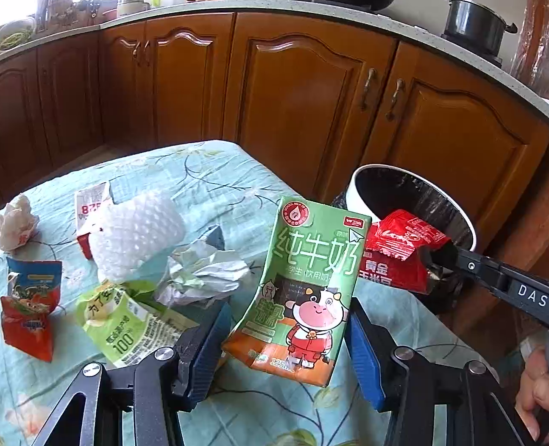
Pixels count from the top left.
est. distance the floral tablecloth @ x=254, y=425 to the green wrapper @ x=122, y=324 (centimetres) = 10.8
est. distance the point at x=389, y=188 to the green milk carton @ x=309, y=290 (centimetres) = 34.2
est. distance the point at x=116, y=85 to the point at x=368, y=265 (centimetres) = 130.8
est. distance the point at x=187, y=419 to the point at x=262, y=408 (centimetres) = 4.9
est. distance the point at x=161, y=174 to the point at x=451, y=157 (centimetres) = 60.6
depth of the green wrapper @ x=122, y=324 (centimetres) = 14.5
